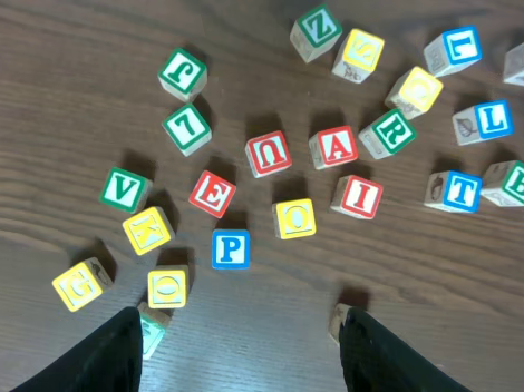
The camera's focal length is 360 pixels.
How deep is the yellow-topped end cube at <84, 282> relative to the fingertips, in the gripper's pointing direction?
Options: 268 mm | 158 mm
=> 158 mm
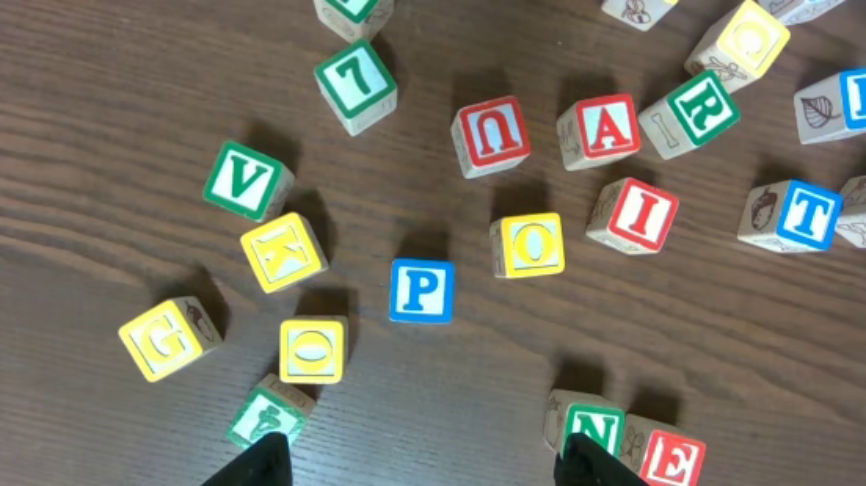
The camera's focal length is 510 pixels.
How deep is the yellow cube at <171, 334> relative to the fingertips, in the gripper's pointing direction?
Options: 132 mm | 41 mm | 74 mm
=> 132 mm
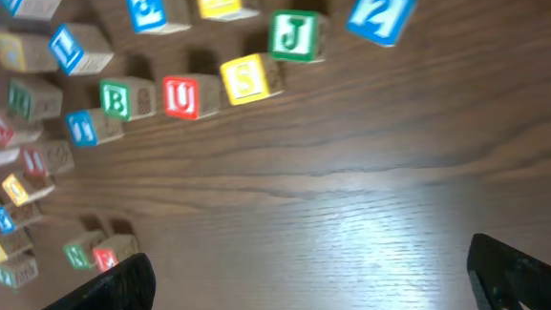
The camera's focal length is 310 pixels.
How deep is the green cube at <299, 27> relative to the fingertips, in the gripper's pointing direction?
Options: 54 mm | 217 mm | 86 mm | 137 mm
=> 137 mm
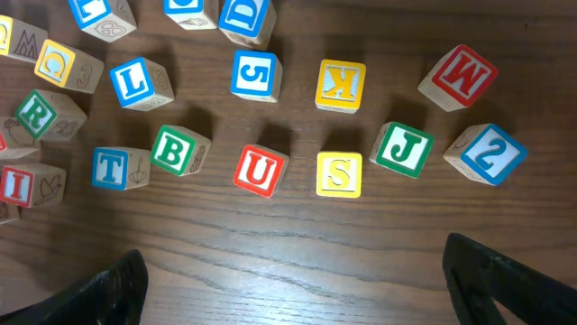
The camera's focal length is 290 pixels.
How deep is the yellow cube at <339, 165> relative to the fingertips, in the gripper's pointing direction?
Options: 107 mm | 67 mm
=> 107 mm
